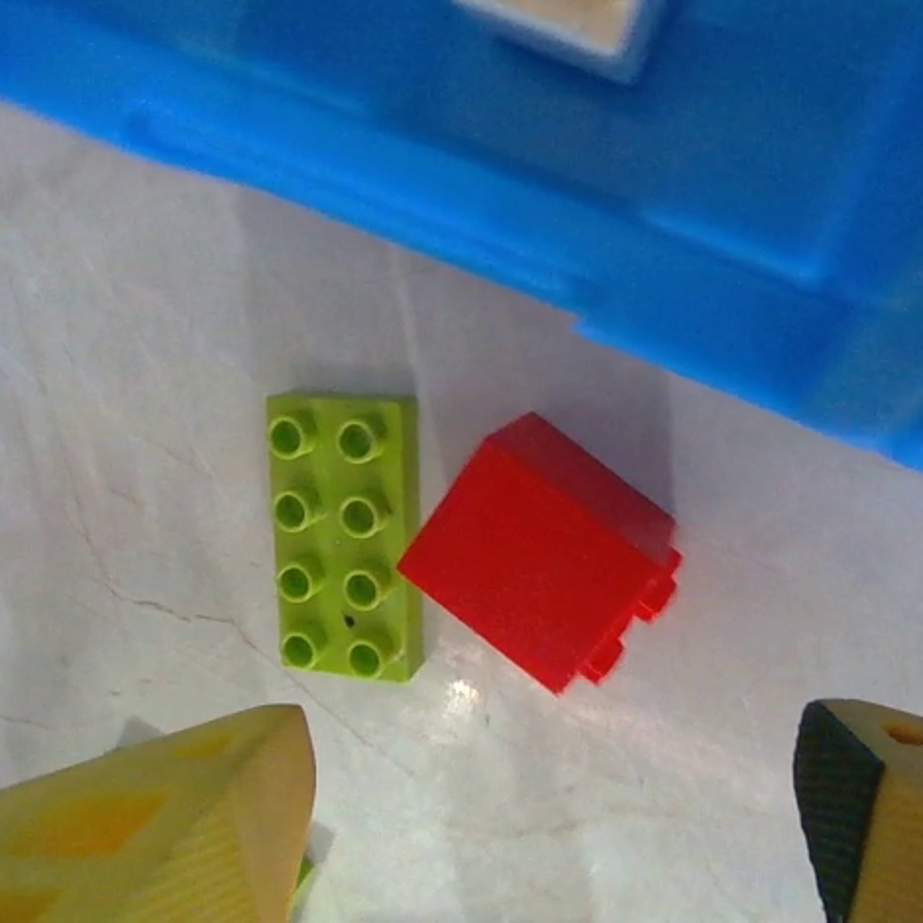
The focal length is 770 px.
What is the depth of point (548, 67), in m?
0.144
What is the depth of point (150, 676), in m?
0.200
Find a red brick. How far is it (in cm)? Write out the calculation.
Location: (542, 550)
Opposite edges: (454, 483), (634, 622)
Size in the image = sqrt((634 - 454)**2 + (622 - 483)**2) = 227 px
Physical size ~ 4.0 cm
Depth = focal length * physical size / size in the image = 770 * 4.0 / 227 = 13.6 cm
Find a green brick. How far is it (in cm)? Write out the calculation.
Location: (342, 537)
Opposite edges: (341, 396), (349, 677)
Size in the image = sqrt((349 - 341)**2 + (677 - 396)**2) = 281 px
Physical size ~ 6.1 cm
Depth = focal length * physical size / size in the image = 770 * 6.1 / 281 = 16.7 cm
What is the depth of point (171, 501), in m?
0.188
